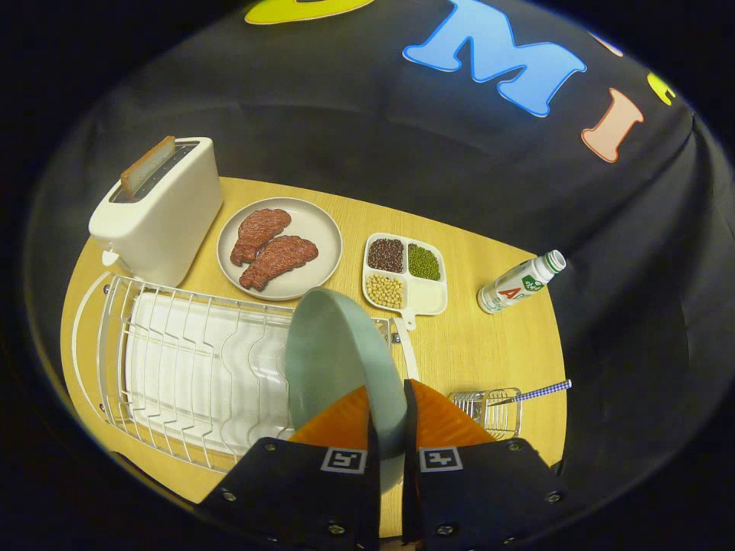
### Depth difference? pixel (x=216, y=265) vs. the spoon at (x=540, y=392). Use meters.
0.123

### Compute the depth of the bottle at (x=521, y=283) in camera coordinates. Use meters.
0.364

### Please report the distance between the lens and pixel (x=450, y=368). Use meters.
0.373

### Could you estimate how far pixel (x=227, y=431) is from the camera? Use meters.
0.227

